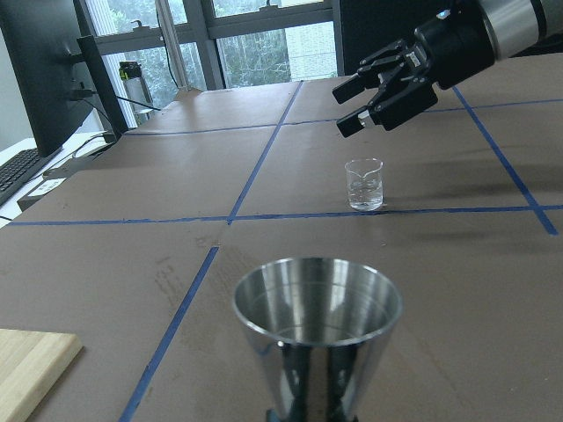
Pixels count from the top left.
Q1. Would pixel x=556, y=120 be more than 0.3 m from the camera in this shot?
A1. yes

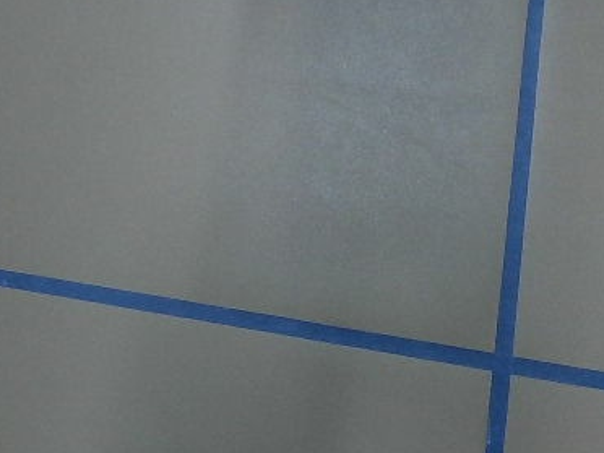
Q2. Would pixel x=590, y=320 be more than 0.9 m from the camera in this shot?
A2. no

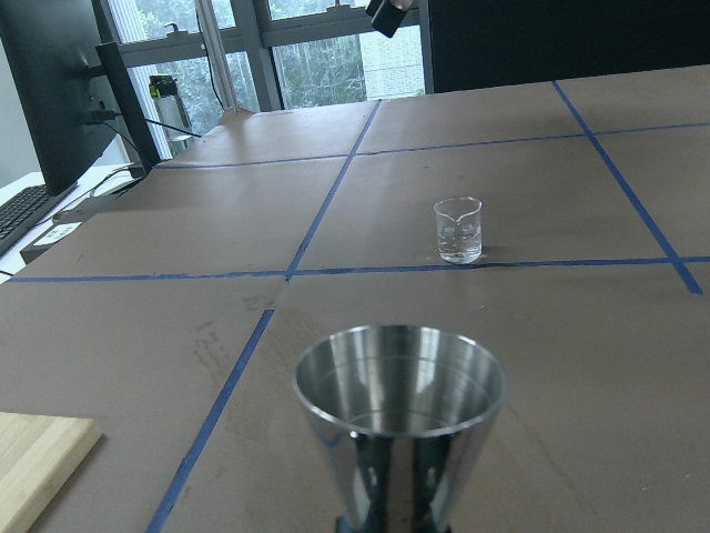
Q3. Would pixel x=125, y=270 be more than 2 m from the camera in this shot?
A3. no

